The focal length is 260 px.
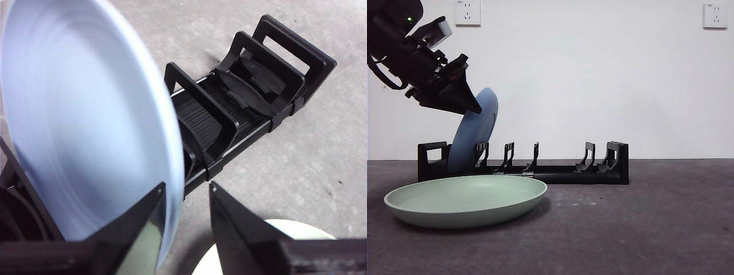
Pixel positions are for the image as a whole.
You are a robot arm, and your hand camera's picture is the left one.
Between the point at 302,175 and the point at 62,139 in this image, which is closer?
the point at 62,139

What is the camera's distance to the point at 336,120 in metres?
0.376

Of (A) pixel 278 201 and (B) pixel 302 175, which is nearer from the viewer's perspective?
(A) pixel 278 201

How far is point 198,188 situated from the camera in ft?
0.941

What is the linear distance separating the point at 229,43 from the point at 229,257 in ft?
1.331

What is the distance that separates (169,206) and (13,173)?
182 mm

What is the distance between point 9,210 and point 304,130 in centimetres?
34.6

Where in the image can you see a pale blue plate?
(75, 114)

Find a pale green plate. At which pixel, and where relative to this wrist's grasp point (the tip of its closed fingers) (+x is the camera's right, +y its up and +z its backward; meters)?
(293, 226), offset (0.100, -0.058, -0.118)

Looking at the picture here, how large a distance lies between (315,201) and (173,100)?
7.96 inches

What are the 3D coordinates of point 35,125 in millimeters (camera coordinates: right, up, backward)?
(-133, 11, -228)

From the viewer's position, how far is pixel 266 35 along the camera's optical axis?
1.187 feet

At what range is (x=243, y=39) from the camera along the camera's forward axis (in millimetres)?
330

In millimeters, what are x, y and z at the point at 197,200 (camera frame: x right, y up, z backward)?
(9, -67, -278)

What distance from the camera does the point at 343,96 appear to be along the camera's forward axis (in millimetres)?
408

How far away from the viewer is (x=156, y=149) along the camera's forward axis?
0.140m

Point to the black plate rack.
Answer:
[259, 75]

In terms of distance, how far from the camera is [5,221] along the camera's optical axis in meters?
0.221

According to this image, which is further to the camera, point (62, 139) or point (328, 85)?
point (328, 85)

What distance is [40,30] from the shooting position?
0.175 m
